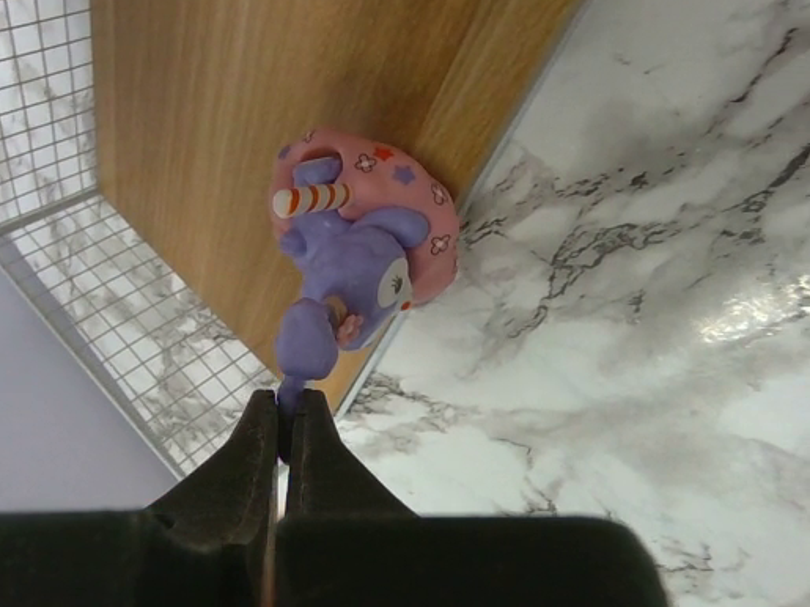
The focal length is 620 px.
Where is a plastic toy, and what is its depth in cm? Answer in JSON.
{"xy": [365, 220], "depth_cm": 17.0}
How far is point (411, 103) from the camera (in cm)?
17.8
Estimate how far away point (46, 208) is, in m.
0.35
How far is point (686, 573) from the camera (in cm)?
21.6
